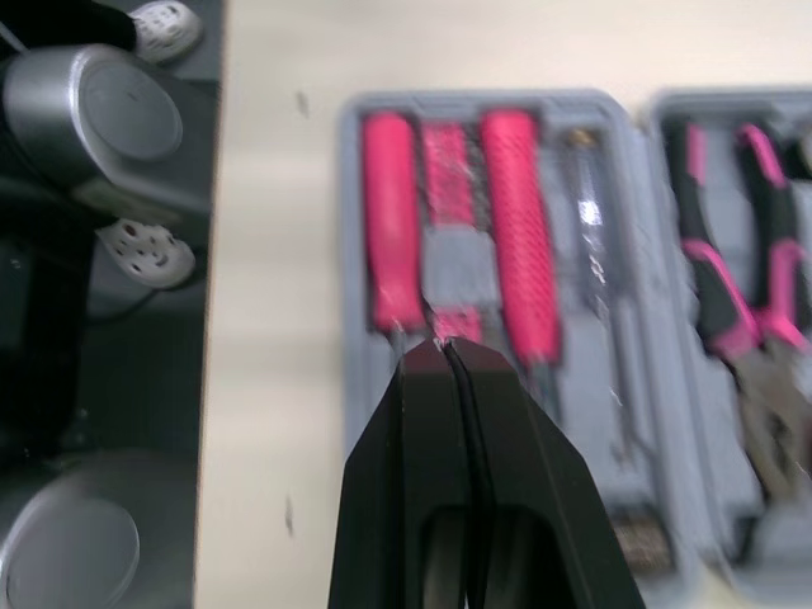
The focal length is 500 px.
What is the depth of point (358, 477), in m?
0.063
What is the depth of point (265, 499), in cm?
18.9
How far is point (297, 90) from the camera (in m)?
0.226
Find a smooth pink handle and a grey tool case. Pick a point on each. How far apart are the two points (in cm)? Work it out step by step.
Smooth pink handle: pixel (390, 174), depth ≈ 19.3 cm
Grey tool case: pixel (666, 459), depth ≈ 17.8 cm
Difference across the image ≈ 14.7 cm
Depth difference = 19.3 - 17.8 = 1.5 cm
Distance = √(difference across the image² + depth difference²) = √(14.7² + 1.5²) = 14.8 cm
